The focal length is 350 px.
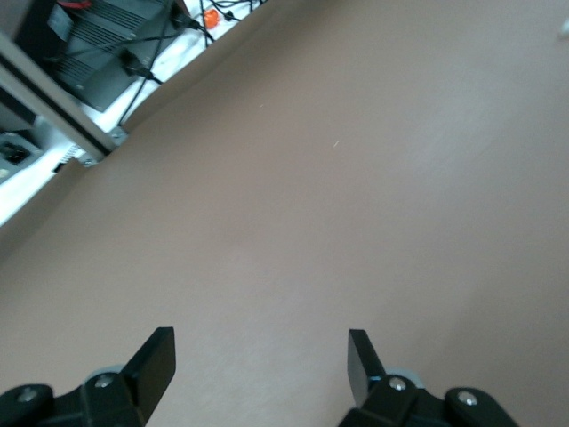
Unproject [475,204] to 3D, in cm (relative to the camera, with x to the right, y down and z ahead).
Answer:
(21.8, -1.2, 39.5)

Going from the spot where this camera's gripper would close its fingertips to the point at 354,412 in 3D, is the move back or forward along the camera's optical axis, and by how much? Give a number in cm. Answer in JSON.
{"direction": "back", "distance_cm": 7.4}

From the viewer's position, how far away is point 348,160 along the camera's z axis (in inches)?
17.63

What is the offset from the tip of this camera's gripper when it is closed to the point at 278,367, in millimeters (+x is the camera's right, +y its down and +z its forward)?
(2, 103, 200)

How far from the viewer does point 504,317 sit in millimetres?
345

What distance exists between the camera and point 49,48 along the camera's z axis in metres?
0.531

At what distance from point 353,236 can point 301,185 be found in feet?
0.311

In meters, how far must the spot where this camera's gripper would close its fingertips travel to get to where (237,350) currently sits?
0.236

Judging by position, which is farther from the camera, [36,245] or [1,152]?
[1,152]

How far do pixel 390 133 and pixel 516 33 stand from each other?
9.49 inches

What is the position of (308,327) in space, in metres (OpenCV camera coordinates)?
(0.024, 0.123, 0.374)

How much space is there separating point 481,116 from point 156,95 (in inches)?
18.98

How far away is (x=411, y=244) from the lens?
0.390 metres

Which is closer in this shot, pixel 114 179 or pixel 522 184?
pixel 522 184

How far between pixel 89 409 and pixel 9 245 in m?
0.522

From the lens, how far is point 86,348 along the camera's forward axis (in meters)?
0.409

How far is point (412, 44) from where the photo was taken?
0.507m

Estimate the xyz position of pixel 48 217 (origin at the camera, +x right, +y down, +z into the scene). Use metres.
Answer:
(-0.347, 0.004, 0.497)

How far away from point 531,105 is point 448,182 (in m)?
0.155

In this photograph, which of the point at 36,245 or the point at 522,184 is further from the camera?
the point at 36,245

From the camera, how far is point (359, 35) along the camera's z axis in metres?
0.533

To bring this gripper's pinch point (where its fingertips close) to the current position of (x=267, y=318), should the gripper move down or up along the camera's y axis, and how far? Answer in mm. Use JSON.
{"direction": "down", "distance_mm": 56}

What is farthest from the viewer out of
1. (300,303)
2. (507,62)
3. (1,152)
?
(1,152)

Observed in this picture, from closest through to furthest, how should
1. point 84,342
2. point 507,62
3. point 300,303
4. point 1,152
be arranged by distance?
point 300,303, point 84,342, point 507,62, point 1,152

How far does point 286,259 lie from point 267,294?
0.047 metres

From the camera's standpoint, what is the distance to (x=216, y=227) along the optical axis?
44.3cm

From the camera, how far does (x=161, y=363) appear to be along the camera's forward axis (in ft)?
0.446
